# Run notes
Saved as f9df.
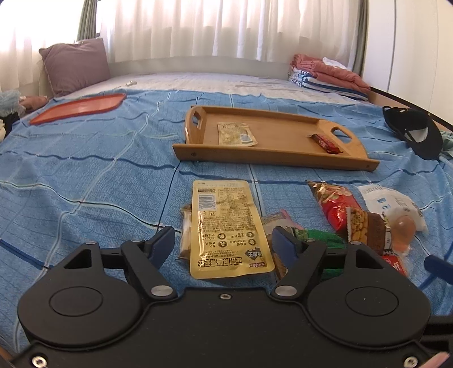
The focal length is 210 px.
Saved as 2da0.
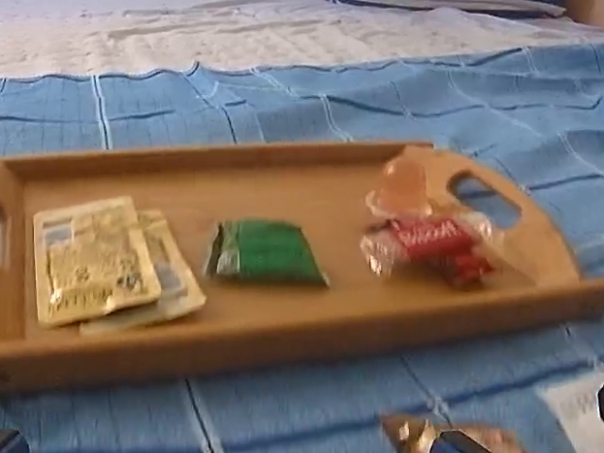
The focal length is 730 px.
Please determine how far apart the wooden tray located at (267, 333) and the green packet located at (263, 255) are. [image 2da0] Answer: 7.7 cm
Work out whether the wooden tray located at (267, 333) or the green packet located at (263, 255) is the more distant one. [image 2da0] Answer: the green packet
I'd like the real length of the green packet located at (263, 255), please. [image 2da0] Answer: 5.7 cm
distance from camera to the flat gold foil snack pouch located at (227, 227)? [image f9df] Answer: 18.0 cm
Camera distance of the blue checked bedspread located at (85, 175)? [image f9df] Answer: 25.0 cm
